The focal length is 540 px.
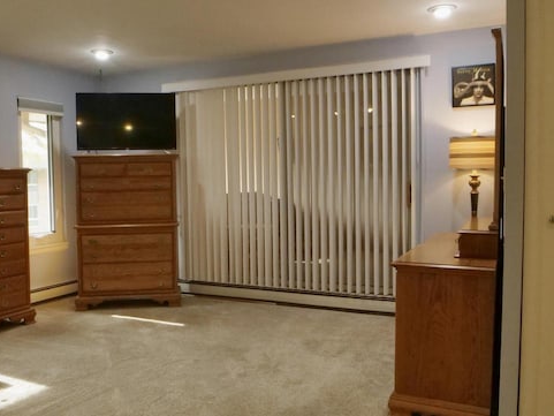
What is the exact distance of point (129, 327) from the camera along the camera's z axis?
167 inches

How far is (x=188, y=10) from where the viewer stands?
3.64m

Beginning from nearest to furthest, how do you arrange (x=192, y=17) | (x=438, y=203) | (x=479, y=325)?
1. (x=479, y=325)
2. (x=192, y=17)
3. (x=438, y=203)

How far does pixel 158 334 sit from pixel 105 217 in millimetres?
1378

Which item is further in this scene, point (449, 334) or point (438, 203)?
point (438, 203)

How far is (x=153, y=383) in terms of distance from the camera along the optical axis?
306cm

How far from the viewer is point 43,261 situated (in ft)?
17.0

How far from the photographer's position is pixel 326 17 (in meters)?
3.91

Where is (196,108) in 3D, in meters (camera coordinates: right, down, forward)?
(-0.81, -1.00, 5.38)

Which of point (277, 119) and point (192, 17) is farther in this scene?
point (277, 119)

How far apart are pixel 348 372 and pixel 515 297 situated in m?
1.75

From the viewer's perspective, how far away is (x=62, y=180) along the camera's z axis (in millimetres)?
5408

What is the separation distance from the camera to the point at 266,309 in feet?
15.9

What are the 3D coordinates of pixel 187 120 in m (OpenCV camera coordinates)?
(-0.91, -0.89, 5.43)

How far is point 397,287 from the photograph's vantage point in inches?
103

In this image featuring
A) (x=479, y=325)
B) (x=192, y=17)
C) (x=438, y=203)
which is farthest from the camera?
(x=438, y=203)

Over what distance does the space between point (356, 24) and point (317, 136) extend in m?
1.08

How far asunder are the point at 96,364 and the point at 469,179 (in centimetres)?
314

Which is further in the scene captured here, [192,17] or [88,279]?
[88,279]

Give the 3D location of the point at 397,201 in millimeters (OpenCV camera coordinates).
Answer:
(1019, -58, 4600)

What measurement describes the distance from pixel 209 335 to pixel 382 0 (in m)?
2.64

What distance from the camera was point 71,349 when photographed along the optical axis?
3673 mm

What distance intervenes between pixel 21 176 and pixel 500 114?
143 inches
